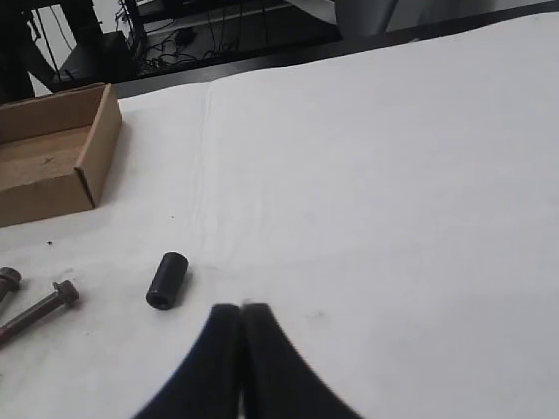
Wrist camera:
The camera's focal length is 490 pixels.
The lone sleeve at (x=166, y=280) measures 20 millimeters across.
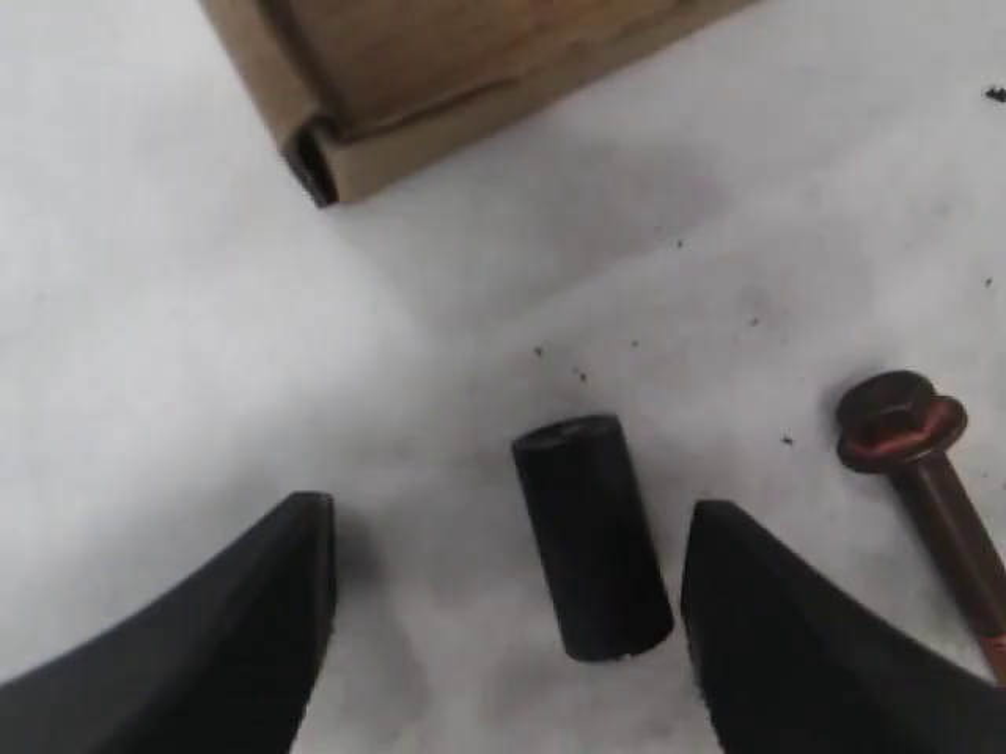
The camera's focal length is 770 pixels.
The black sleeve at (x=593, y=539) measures 18 millimeters across.
